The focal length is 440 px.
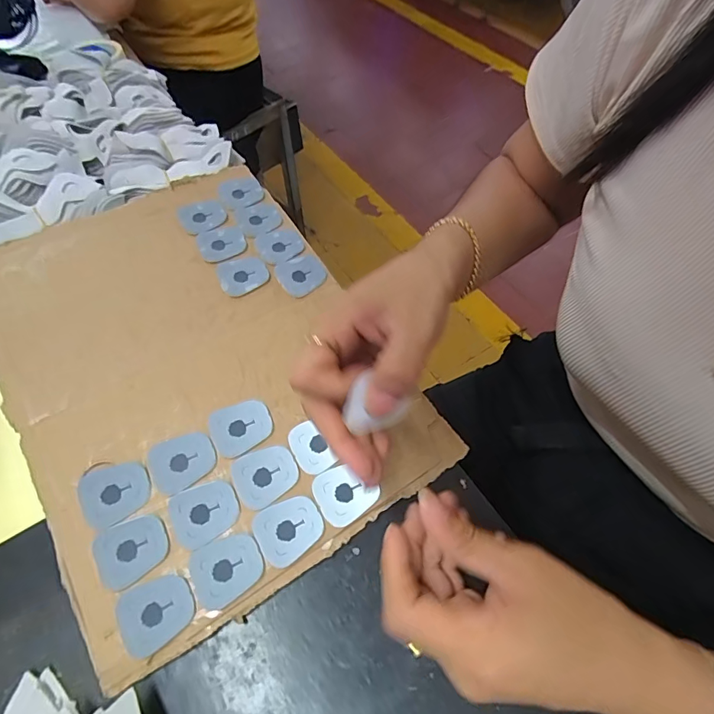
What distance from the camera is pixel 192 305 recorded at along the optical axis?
13.43 inches

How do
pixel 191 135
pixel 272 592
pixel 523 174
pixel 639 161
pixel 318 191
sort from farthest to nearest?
pixel 318 191 → pixel 191 135 → pixel 523 174 → pixel 272 592 → pixel 639 161

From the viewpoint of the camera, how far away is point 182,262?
357 millimetres

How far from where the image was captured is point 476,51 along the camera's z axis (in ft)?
7.260

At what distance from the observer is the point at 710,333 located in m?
0.207

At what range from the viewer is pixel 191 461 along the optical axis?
28.0 centimetres

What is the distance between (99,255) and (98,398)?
12.6 cm

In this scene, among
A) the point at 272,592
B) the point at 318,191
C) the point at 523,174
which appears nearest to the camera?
the point at 272,592

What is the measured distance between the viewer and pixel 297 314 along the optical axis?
1.124ft

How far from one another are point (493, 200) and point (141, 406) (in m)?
0.302

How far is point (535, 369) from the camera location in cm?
49.8

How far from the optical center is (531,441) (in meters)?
0.387

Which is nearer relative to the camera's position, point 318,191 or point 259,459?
point 259,459

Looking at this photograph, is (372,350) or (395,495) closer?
(372,350)

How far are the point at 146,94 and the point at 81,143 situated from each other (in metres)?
0.100

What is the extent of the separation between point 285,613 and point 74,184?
401 mm

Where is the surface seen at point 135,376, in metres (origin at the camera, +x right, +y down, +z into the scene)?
(-0.154, 0.014, 0.308)

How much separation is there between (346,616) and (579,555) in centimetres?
21.5

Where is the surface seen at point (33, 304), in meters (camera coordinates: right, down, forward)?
(-0.241, -0.039, 0.330)

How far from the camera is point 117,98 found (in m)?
0.492

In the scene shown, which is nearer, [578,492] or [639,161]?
[639,161]

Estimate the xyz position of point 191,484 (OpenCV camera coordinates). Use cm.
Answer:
(-10.2, 7.9, 27.3)

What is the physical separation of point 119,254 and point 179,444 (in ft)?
0.579
